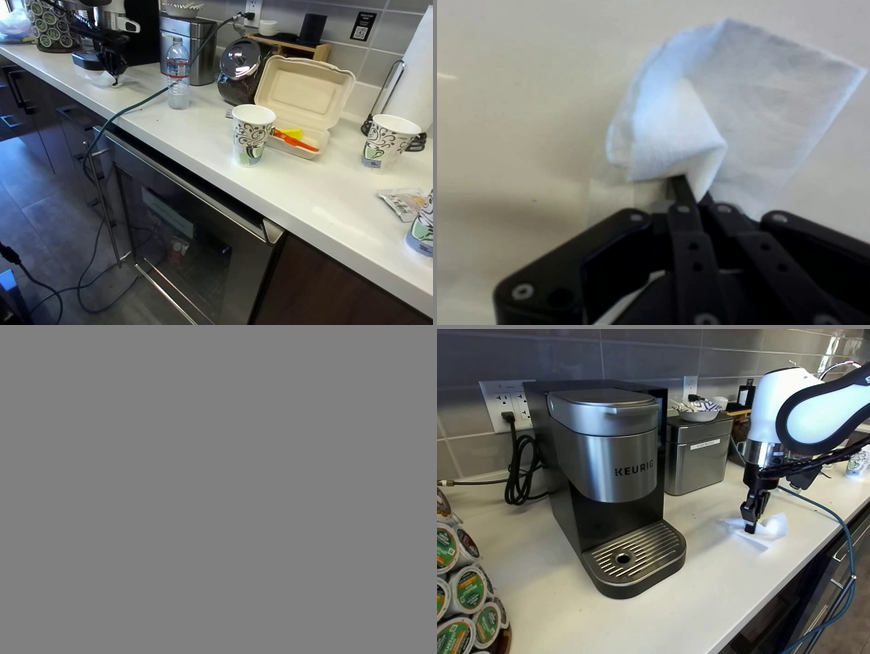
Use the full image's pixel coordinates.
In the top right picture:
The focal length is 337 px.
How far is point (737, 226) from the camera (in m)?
0.116
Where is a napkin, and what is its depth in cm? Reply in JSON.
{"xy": [765, 95], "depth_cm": 16.1}
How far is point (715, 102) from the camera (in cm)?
16.1
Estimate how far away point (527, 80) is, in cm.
15.5
